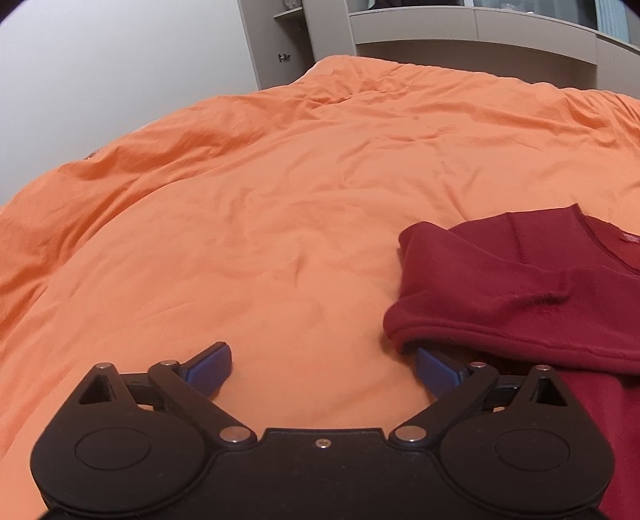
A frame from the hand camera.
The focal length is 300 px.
Seen from the camera, pixel <212, 324> lies at a depth of 7.6 inches.
Seen from the camera, pixel <471, 296> lies at a depth of 7.0 inches.
Seen from the camera, pixel <489, 486> lies at a depth of 1.5 inches.
Seen from the camera, pixel <183, 204> lies at a depth of 13.9 inches.
